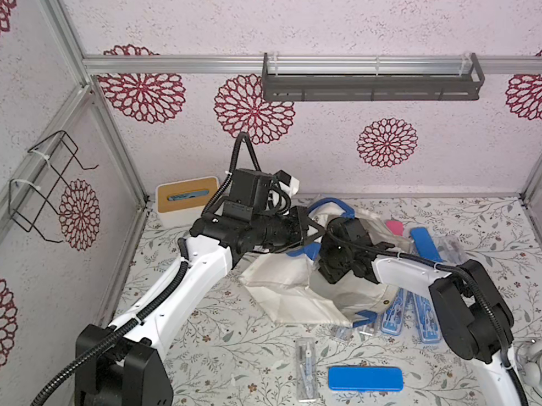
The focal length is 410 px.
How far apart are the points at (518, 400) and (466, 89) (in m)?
0.65
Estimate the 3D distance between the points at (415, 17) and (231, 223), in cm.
63.0
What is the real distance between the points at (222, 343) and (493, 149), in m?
0.90
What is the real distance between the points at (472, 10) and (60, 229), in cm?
101.5
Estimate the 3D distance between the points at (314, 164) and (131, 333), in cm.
83.4
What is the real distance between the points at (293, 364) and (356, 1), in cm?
79.0
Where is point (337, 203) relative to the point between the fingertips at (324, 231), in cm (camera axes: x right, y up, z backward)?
2.9, 5.8, -4.9
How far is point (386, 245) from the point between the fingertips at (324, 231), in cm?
12.7
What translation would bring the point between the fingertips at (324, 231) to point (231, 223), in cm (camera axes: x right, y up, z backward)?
-14.0, 0.8, 20.9
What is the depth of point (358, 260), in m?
0.82
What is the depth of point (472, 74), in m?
0.94
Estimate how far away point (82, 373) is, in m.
0.46
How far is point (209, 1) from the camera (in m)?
0.86
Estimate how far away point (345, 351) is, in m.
0.93
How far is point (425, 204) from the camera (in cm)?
122.6
